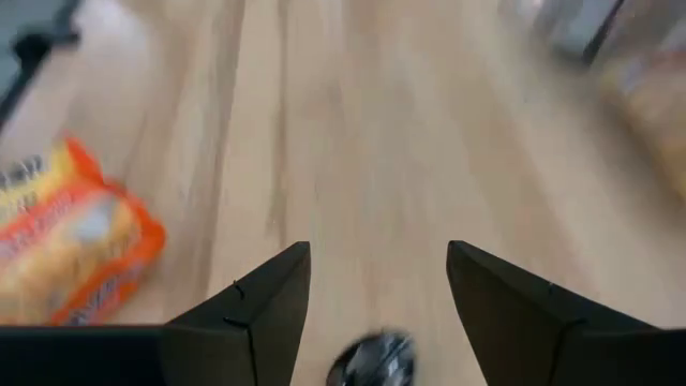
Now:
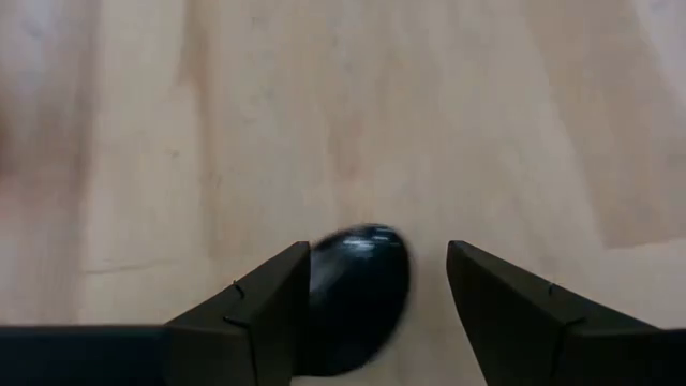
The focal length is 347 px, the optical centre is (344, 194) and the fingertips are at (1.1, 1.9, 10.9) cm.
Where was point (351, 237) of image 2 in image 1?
[377, 340]
